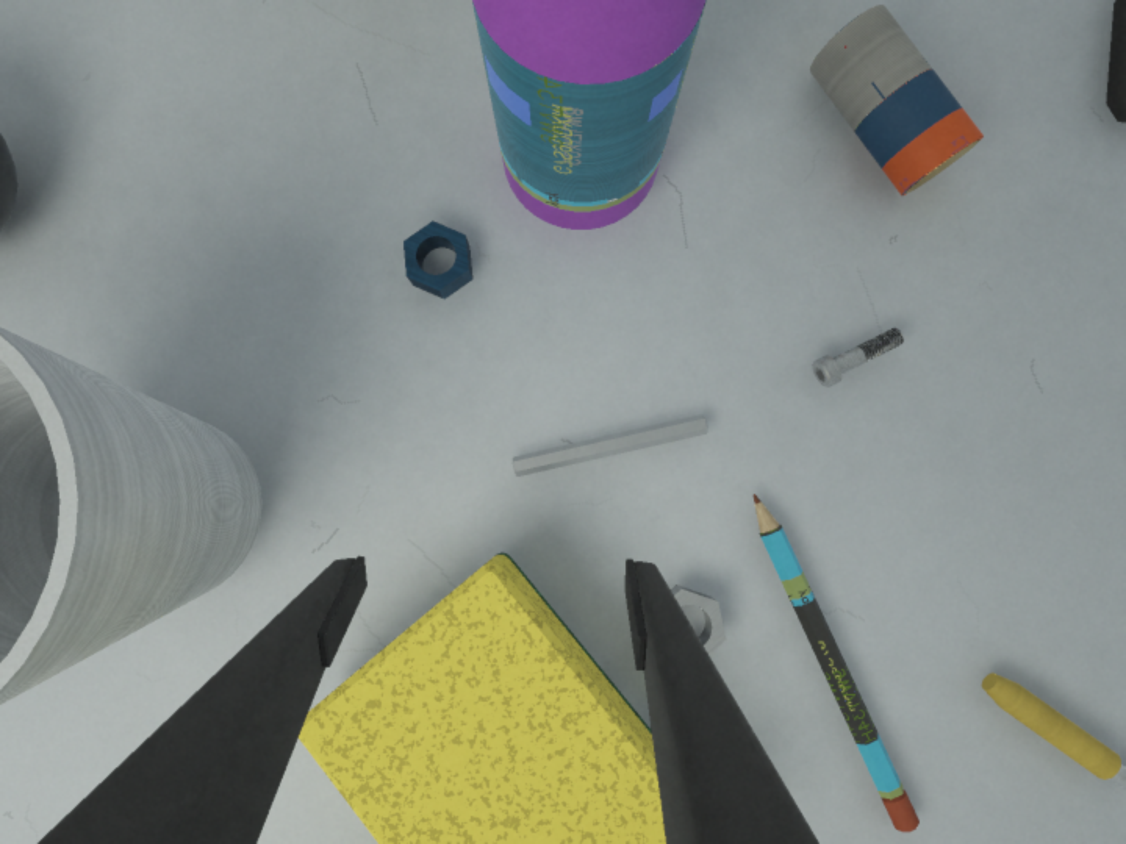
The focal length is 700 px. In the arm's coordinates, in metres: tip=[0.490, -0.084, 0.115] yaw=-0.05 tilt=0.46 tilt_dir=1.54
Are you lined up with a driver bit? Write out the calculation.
Driver bit: pixel (609, 446)
Going straight down, the gripper lands at: (529, 534)
Gap right in the picture ≈ 0.024 m
Gap up in the picture ≈ 0.027 m
Picture right, in the arm's axes = (cos(yaw), sin(yaw)) = (cos(-0.05), sin(-0.05)) = (0.999, -0.050)
Picture up, in the arm's axes = (-sin(yaw), cos(yaw)) = (0.050, 0.999)
Move = gap right × picture right + gap up × picture up = 0.024 × (0.999, -0.050) + 0.027 × (0.050, 0.999) = (0.025, 0.026) m
New position = tip + move = (0.490, -0.084) + (0.025, 0.026) = (0.515, -0.058) m
Distance to move = √(0.025² + 0.026²) = 0.036 m
Lined up (within 0.02 m)? 0.036 ≥ 0.02, so no
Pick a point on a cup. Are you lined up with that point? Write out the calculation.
Cup: pixel (121, 511)
Going straight down, the gripper lands at: (529, 534)
Gap right in the picture ≈ -0.073 m
Gap up in the picture ≈ 0.007 m
Picture right, in the arm's axes = (cos(yaw), sin(yaw)) = (cos(-0.05), sin(-0.05)) = (0.999, -0.050)
Picture up, in the arm's axes = (-sin(yaw), cos(yaw)) = (0.050, 0.999)
Move = gap right × picture right + gap up × picture up = -0.073 × (0.999, -0.050) + 0.007 × (0.050, 0.999) = (-0.073, 0.011) m
New position = tip + move = (0.490, -0.084) + (-0.073, 0.011) = (0.417, -0.073) m
Distance to move = √((-0.073)² + 0.011²) = 0.074 m
Lined up (within 0.02 m)? 0.074 ≥ 0.02, so no
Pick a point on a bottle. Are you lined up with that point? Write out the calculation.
Bottle: pixel (584, 99)
Going straight down, the gripper lands at: (529, 534)
Gap right in the picture ≈ 0.013 m
Gap up in the picture ≈ 0.097 m
Picture right, in the arm's axes = (cos(yaw), sin(yaw)) = (cos(-0.05), sin(-0.05)) = (0.999, -0.050)
Picture up, in the arm's axes = (-sin(yaw), cos(yaw)) = (0.050, 0.999)
Move = gap right × picture right + gap up × picture up = 0.013 × (0.999, -0.050) + 0.097 × (0.050, 0.999) = (0.018, 0.096) m
New position = tip + move = (0.490, -0.084) + (0.018, 0.096) = (0.508, 0.012) m
Distance to move = √(0.018² + 0.096²) = 0.098 m
Lined up (within 0.02 m)? 0.098 ≥ 0.02, so no
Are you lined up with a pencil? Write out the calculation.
Pencil: pixel (835, 672)
Going straight down, the gripper lands at: (529, 534)
Gap right in the picture ≈ 0.090 m
Gap up in the picture ≈ -0.039 m
Picture right, in the arm's axes = (cos(yaw), sin(yaw)) = (cos(-0.05), sin(-0.05)) = (0.999, -0.050)
Picture up, in the arm's axes = (-sin(yaw), cos(yaw)) = (0.050, 0.999)
Move = gap right × picture right + gap up × picture up = 0.090 × (0.999, -0.050) + (-0.039) × (0.050, 0.999) = (0.088, -0.043) m
New position = tip + move = (0.490, -0.084) + (0.088, -0.043) = (0.578, -0.127) m
Distance to move = √(0.088² + (-0.043)²) = 0.098 m
Lined up (within 0.02 m)? 0.098 ≥ 0.02, so no
